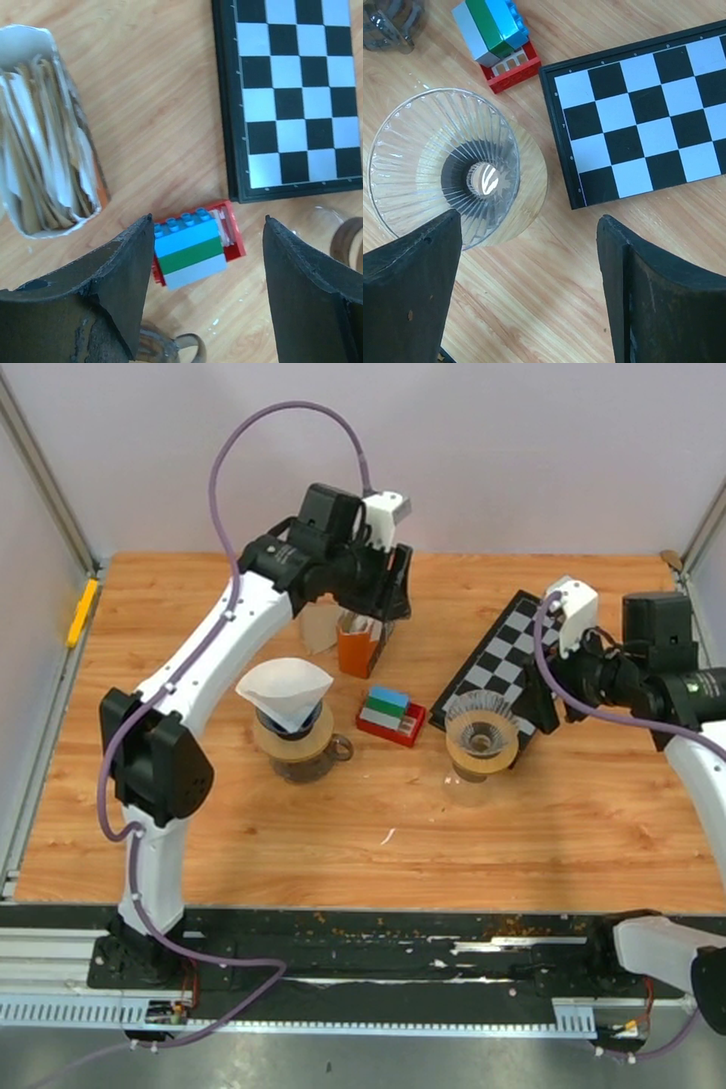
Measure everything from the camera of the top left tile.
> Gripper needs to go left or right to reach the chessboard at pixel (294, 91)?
right
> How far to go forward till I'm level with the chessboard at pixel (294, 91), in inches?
9.1
